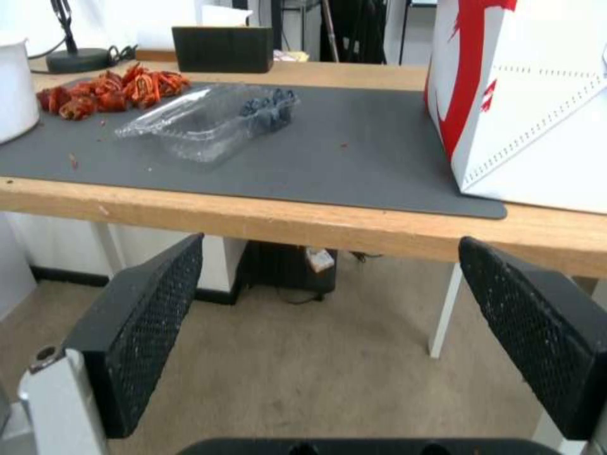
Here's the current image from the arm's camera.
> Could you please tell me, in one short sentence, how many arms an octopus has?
An octopus has eight arms.
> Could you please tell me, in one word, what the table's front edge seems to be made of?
Wood
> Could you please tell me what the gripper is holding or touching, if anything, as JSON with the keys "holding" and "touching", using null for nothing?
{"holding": null, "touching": null}
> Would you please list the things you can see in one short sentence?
I can see a table with a dark mat, a pile of reddish-orange items, a clear plastic container, a red and white bag, a black box, a lamp base and part of a white container.
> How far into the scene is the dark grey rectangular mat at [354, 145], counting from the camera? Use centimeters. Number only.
42.5
